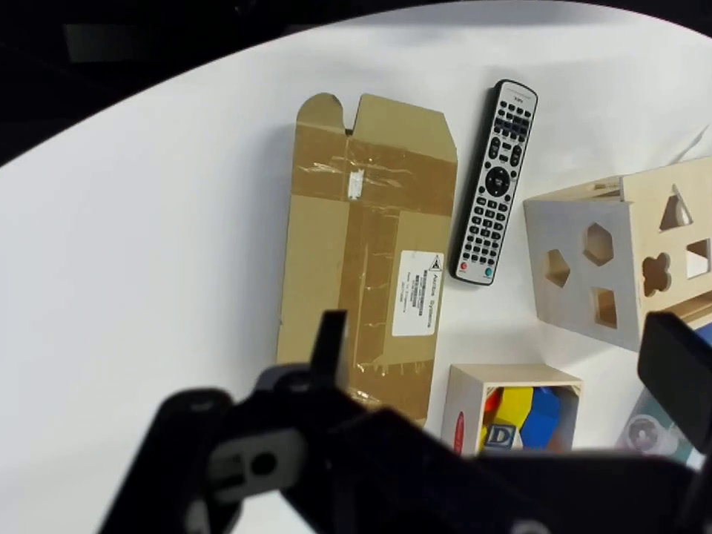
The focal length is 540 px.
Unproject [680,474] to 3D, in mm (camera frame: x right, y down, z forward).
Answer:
(54, 35, 88)

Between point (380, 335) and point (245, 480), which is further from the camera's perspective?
point (380, 335)

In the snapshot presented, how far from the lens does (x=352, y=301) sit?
1.481ft

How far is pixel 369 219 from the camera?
450 millimetres

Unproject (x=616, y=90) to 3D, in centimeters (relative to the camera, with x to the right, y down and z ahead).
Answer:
(30.3, -20.6, 61.7)

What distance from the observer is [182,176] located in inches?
18.02

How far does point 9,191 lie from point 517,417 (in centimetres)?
49.2

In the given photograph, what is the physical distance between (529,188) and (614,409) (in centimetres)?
31.8

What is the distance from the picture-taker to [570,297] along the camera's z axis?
556 millimetres

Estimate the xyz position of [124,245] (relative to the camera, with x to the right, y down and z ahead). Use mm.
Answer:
(-184, -18, 449)

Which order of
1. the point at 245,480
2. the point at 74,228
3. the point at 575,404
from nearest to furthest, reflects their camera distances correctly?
the point at 245,480, the point at 74,228, the point at 575,404

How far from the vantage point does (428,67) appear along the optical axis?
1.721 feet

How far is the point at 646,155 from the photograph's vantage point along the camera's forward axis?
649mm

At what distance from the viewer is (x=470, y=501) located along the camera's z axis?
0.240 ft

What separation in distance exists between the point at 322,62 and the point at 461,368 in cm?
33.0

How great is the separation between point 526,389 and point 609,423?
208 mm

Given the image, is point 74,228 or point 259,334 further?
point 259,334

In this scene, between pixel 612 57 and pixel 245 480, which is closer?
pixel 245 480

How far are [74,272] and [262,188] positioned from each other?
16.1cm

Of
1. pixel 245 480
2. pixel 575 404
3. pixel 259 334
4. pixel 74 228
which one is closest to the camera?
pixel 245 480

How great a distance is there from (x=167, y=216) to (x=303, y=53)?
0.182m

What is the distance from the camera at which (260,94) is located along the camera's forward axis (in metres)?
0.472

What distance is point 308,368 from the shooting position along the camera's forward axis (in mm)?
124
